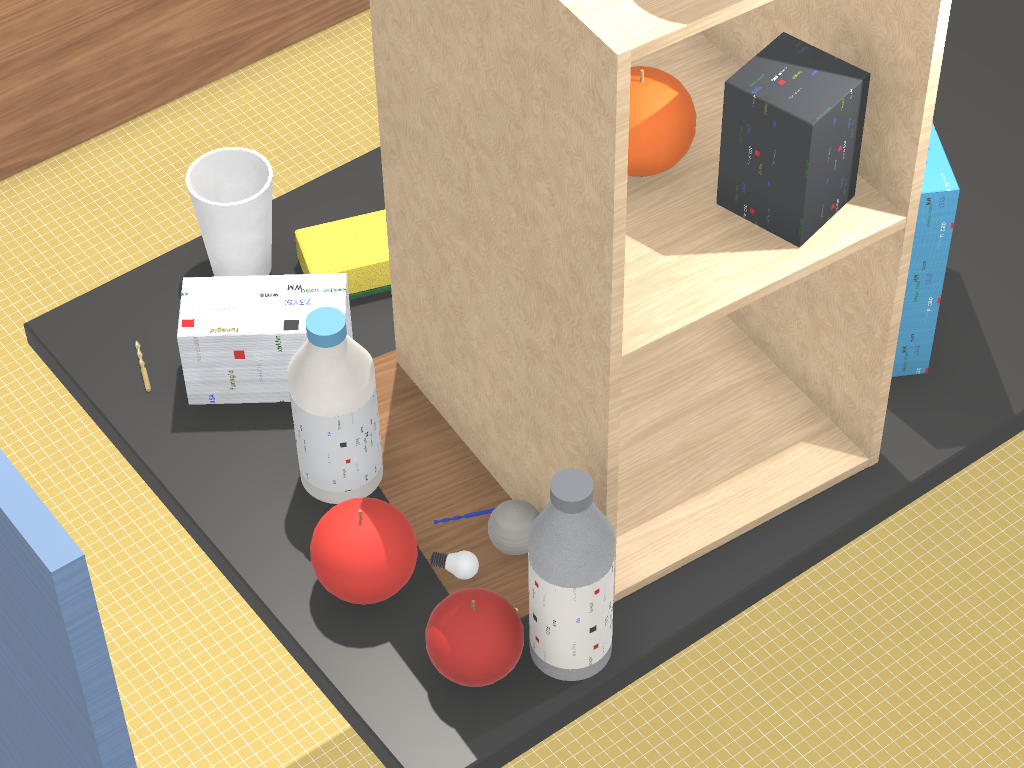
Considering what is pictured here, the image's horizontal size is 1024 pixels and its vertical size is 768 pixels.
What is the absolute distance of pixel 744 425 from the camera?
6.008ft

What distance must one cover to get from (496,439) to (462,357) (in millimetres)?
70

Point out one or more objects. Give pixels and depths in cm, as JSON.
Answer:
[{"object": "cup", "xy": [234, 209], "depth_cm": 187.9}, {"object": "bottle", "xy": [571, 581], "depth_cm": 159.1}]

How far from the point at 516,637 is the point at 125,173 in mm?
1748

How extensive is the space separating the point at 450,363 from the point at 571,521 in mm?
262

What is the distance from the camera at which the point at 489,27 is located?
146.4cm

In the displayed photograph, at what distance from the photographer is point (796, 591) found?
8.904 ft

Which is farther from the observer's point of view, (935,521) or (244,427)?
(935,521)

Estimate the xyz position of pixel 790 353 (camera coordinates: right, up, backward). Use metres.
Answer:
(0.226, 0.025, -1.845)

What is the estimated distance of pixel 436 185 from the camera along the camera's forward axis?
165.7 centimetres

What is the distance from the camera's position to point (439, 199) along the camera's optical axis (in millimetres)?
1663

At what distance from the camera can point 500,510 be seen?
173.7 centimetres

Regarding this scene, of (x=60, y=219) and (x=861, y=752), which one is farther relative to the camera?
(x=60, y=219)

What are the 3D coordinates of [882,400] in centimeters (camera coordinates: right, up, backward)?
(28.6, -1.3, -175.7)

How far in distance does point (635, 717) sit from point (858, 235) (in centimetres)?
111.2

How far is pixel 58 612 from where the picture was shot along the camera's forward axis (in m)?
1.225

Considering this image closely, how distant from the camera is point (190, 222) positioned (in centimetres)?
316.2

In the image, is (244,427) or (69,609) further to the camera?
(244,427)
